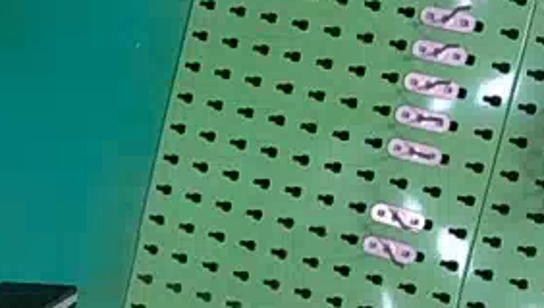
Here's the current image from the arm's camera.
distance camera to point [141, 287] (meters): 0.791
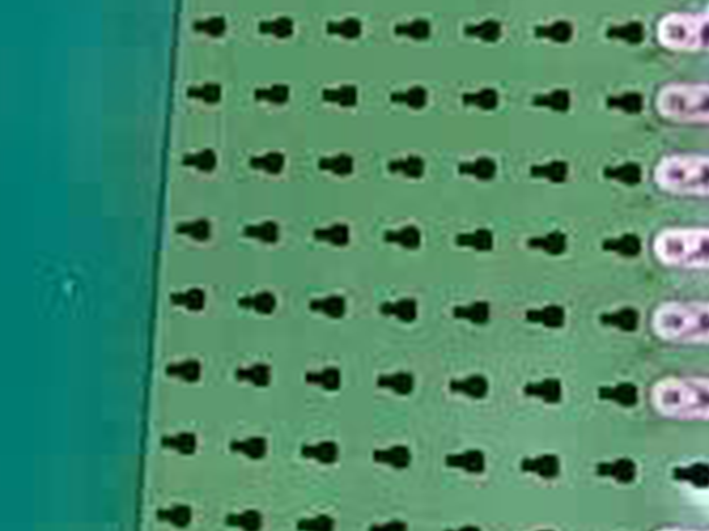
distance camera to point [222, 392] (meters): 0.744
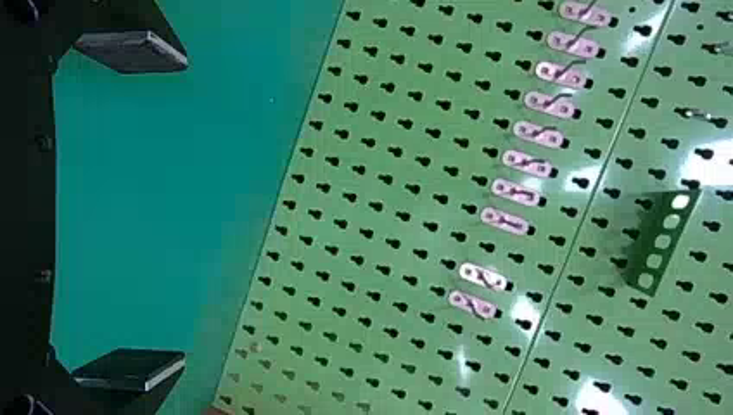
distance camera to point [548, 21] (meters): 0.682
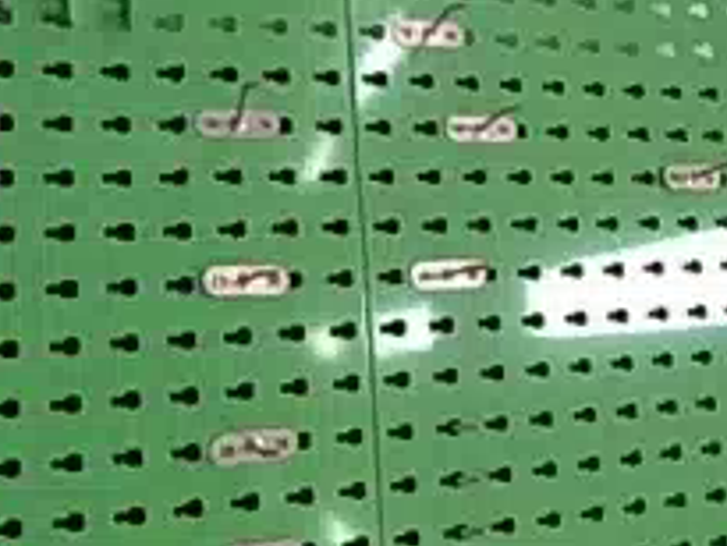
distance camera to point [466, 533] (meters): 0.848
